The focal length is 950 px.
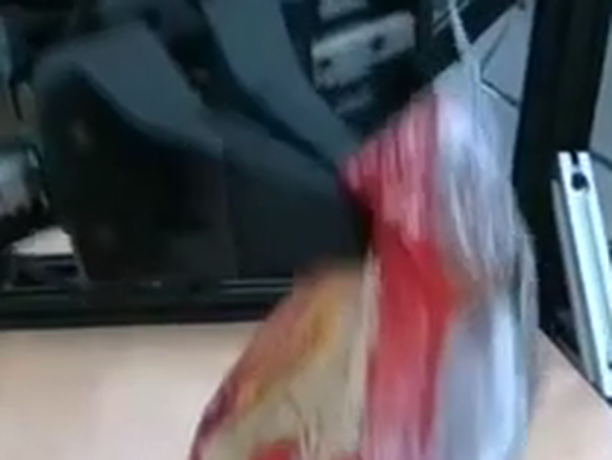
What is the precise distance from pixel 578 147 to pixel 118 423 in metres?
0.32

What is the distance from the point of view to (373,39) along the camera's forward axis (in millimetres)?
282

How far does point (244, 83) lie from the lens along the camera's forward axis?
218 millimetres

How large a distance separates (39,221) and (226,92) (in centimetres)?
5.5

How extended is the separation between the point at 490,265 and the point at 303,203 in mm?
48

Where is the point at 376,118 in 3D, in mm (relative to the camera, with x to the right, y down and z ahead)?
(20, -32, 293)

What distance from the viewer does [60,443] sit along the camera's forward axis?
44.7 cm

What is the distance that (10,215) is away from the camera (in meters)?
0.22

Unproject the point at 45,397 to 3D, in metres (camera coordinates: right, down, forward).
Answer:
(-0.138, 0.088, 0.488)

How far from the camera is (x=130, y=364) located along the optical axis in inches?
20.66

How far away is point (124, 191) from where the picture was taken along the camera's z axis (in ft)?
0.71

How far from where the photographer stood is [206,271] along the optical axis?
0.704ft

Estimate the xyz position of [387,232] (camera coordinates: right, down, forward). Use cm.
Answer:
(1.4, 0.1, 16.7)

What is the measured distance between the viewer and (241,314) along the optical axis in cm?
58.6

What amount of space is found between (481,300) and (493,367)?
0.036 feet

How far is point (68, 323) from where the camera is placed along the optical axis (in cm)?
56.5

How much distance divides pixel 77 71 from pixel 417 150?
0.08 metres

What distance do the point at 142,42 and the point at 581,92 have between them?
0.41 meters
